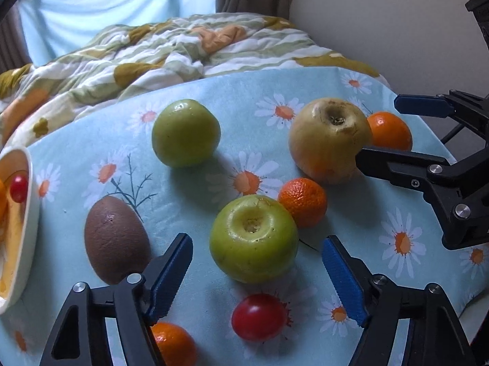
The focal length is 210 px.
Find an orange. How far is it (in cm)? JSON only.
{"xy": [303, 198], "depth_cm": 13.6}
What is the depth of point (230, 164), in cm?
17.9
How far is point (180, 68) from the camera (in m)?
0.450
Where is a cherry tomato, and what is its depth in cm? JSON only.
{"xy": [260, 316], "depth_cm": 10.0}
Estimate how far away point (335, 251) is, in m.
0.095
